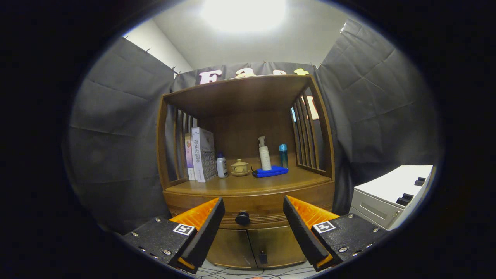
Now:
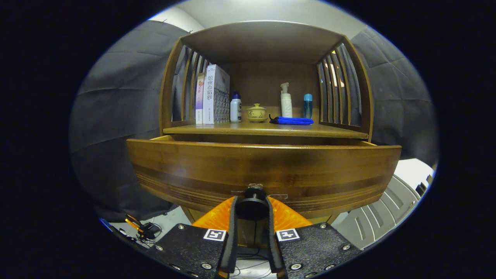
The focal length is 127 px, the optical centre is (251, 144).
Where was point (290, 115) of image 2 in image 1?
[269, 166]
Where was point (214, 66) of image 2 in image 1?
[197, 130]
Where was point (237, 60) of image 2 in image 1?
[217, 114]
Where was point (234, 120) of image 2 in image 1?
[221, 176]
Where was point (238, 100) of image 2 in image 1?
[222, 159]
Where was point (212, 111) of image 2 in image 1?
[202, 171]
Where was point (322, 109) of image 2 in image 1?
[297, 152]
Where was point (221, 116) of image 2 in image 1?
[210, 173]
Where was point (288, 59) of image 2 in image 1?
[263, 108]
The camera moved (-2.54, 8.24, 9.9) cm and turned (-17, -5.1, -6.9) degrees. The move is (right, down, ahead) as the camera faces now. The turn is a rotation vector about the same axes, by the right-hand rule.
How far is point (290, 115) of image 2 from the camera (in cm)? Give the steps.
In image 1: (269, 166)
Lens distortion: too large to triangulate
Depth ≈ 47.7 cm
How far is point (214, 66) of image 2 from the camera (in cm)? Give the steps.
In image 1: (197, 130)
Lens distortion: too large to triangulate
Depth ≈ 34.8 cm
